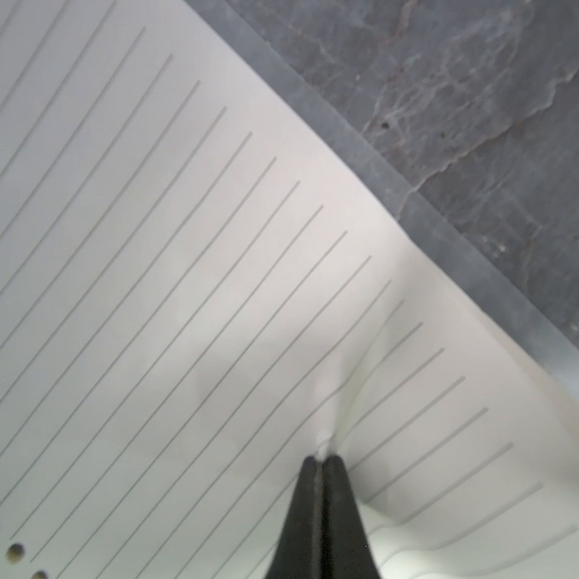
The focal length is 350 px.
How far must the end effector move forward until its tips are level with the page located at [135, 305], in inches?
Roughly 0.7 in
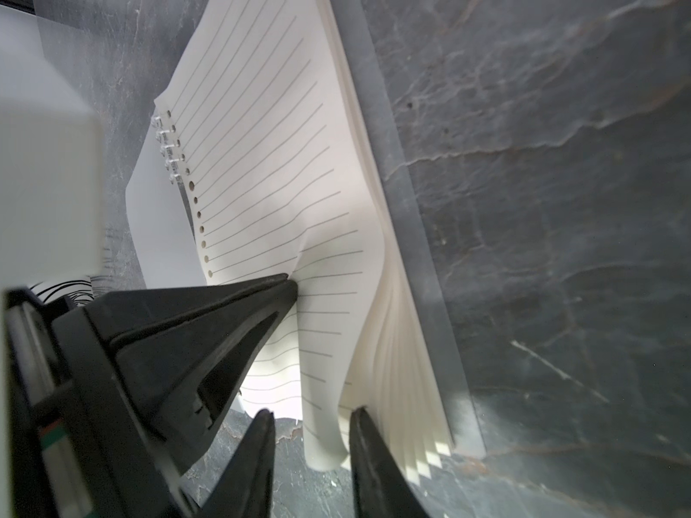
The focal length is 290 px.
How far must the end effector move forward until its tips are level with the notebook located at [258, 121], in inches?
Roughly 3.6 in
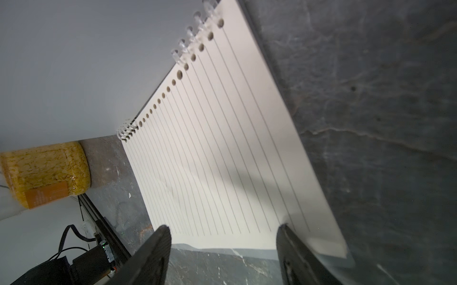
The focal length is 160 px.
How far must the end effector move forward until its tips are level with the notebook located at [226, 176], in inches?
Roughly 1.2 in
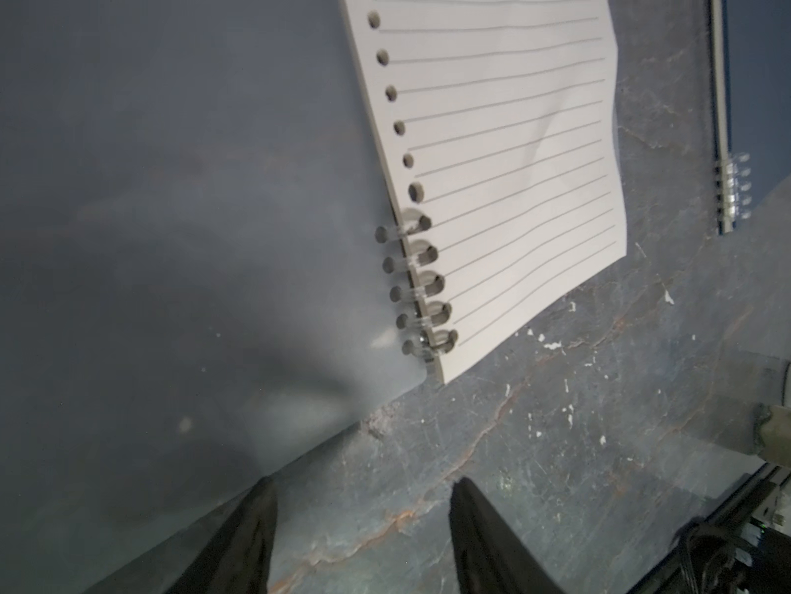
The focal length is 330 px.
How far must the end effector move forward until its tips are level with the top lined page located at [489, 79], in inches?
Roughly 3.5 in
